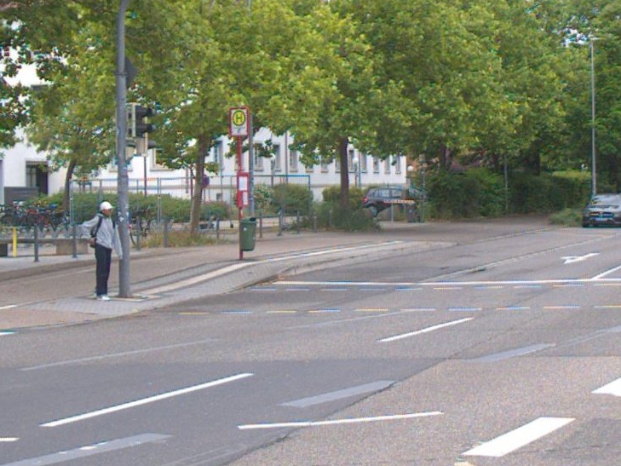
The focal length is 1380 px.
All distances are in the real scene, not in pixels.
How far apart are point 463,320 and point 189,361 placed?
5.00 m

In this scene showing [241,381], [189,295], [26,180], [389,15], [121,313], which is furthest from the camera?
[26,180]

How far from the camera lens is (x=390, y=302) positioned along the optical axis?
22073 mm

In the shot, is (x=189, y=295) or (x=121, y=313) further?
(x=189, y=295)

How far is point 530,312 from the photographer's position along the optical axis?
61.5 ft

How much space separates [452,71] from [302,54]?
14659 mm

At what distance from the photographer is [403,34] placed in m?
47.1

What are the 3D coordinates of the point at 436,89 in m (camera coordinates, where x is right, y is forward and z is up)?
(4.52, 49.23, 4.91)

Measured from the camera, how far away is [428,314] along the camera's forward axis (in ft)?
62.9

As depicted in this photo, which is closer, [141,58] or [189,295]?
[189,295]

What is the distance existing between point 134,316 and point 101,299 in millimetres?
2054

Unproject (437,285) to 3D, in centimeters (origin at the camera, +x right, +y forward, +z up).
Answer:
(239, 2594, -94)

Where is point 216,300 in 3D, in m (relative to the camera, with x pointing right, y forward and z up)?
(-1.69, 24.78, -1.14)

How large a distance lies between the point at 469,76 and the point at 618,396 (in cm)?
4153

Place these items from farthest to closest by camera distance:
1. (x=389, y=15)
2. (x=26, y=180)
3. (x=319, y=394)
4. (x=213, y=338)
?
(x=26, y=180)
(x=389, y=15)
(x=213, y=338)
(x=319, y=394)

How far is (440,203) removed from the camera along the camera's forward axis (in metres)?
63.6

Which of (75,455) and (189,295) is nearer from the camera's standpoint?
(75,455)

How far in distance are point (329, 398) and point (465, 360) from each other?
2.53m

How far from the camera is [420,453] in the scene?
8490mm

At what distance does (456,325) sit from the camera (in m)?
17.2

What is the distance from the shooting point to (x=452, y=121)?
165 ft

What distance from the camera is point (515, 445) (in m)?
8.67

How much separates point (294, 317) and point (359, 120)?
27.7 meters
